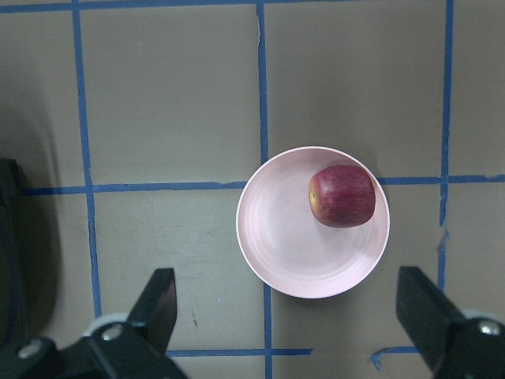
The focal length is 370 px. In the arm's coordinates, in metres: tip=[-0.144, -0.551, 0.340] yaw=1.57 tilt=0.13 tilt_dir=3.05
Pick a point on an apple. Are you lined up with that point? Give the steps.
Apple: at (341, 189)
Where the gripper would land: (270, 197)
Gap right in the image: about 0.079 m
Gap up in the image: about 0.016 m
Image right, in the arm's axes = (cos(yaw), sin(yaw)) = (cos(1.57), sin(1.57)) = (0.001, 1.000)
Image up, in the arm's axes = (-sin(yaw), cos(yaw)) = (-1.000, 0.001)
Move = gap right * image right + gap up * image up = 0.079 * (0.001, 1.000) + 0.016 * (-1.000, 0.001) = (-0.016, 0.079) m
New position = tip + move = (-0.144, -0.551) + (-0.016, 0.079) = (-0.160, -0.472) m
Distance to move = sqrt((-0.016)^2 + 0.079^2) = 0.081 m
Lined up (within 0.02 m)? 0.081 >= 0.02, so no
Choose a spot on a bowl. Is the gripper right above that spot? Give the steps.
Bowl: at (305, 258)
Where the gripper would land: (270, 197)
Gap right in the image: about 0.047 m
Gap up in the image: about -0.084 m
Image right, in the arm's axes = (cos(yaw), sin(yaw)) = (cos(1.57), sin(1.57)) = (0.001, 1.000)
Image up, in the arm's axes = (-sin(yaw), cos(yaw)) = (-1.000, 0.001)
Move = gap right * image right + gap up * image up = 0.047 * (0.001, 1.000) + (-0.084) * (-1.000, 0.001) = (0.084, 0.047) m
New position = tip + move = (-0.144, -0.551) + (0.084, 0.047) = (-0.060, -0.504) m
Distance to move = sqrt(0.084^2 + 0.047^2) = 0.096 m
Lined up (within 0.02 m)? 0.096 >= 0.02, so no
